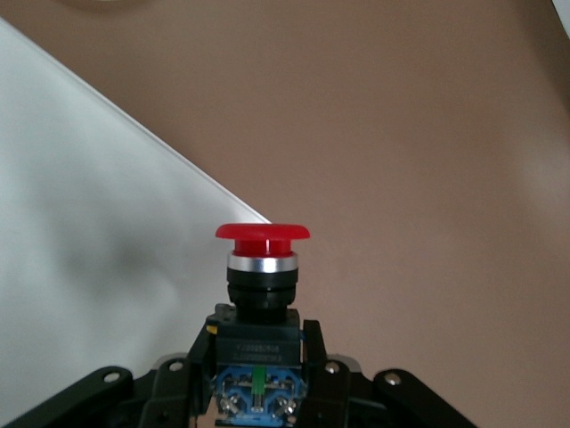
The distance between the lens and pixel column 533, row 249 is 41 centimeters.
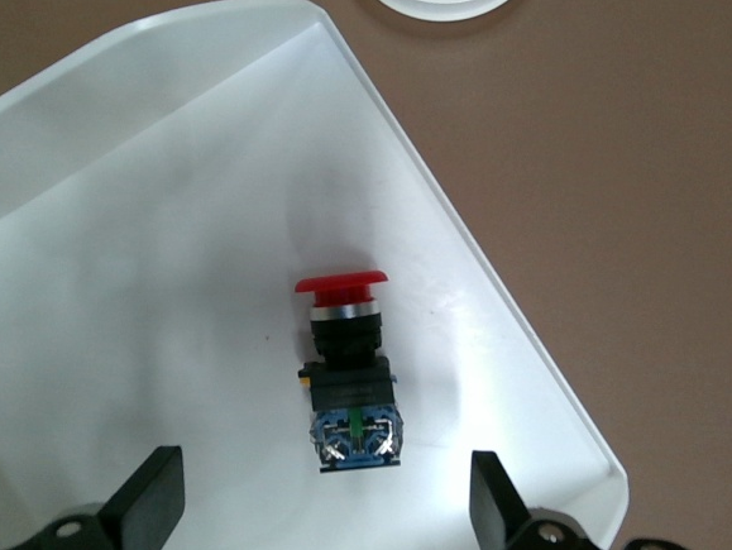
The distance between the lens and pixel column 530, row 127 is 36 centimeters.
